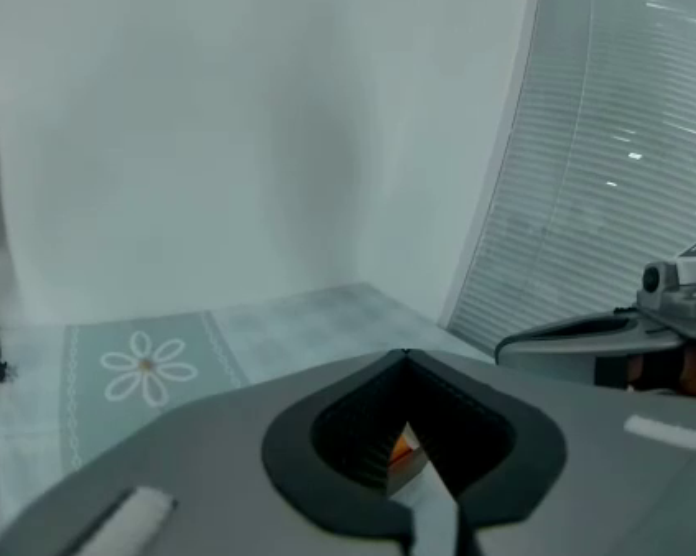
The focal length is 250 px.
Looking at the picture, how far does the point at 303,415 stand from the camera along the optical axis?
0.07 metres

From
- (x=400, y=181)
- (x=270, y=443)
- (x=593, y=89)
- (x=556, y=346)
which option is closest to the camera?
(x=270, y=443)

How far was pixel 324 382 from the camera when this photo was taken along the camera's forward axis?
0.09 meters

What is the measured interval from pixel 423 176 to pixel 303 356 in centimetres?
54.5

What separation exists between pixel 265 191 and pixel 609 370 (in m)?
0.56

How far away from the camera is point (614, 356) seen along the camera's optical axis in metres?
0.07

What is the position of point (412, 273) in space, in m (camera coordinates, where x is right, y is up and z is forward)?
(0.186, 0.010, 0.713)

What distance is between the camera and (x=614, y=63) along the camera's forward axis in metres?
0.22

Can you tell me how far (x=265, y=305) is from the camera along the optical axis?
593 millimetres

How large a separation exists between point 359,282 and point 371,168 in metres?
0.36

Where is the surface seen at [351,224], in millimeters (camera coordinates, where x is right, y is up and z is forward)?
(6, 149, 692)

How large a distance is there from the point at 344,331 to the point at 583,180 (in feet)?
2.12

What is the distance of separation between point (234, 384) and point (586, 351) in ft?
1.41

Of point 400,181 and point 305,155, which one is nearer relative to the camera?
point 305,155

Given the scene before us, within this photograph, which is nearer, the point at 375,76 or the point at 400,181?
the point at 375,76

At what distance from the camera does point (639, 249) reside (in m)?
0.29

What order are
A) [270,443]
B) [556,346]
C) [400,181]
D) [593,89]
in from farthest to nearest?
[400,181] → [593,89] → [556,346] → [270,443]

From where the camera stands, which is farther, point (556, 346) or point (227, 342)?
point (227, 342)

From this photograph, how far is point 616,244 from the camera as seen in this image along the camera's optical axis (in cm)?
33.1

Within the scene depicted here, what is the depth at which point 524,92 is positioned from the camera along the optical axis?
0.41 m

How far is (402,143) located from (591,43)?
0.61 meters

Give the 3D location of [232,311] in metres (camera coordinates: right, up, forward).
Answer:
(-0.247, -0.075, 0.540)

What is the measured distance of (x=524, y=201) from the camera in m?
0.47
